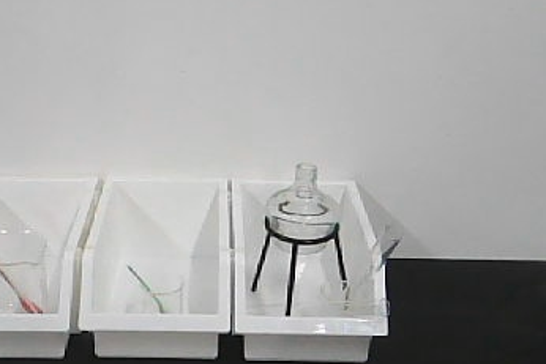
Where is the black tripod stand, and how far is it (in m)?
(295, 241), 0.832 m
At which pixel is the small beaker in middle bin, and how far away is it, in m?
(152, 298), 0.900 m
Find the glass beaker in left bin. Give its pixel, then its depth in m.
(21, 254), 0.982 m
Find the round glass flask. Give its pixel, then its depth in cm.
(303, 211), 82.6 cm
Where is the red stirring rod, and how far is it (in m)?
(16, 292), 0.898 m
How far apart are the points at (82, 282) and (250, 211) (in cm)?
25.6
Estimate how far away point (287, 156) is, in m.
0.956
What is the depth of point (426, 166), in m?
0.958
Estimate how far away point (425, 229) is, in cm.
99.4
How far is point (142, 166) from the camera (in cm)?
96.5
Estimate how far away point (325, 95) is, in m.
0.920
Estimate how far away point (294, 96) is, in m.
0.924
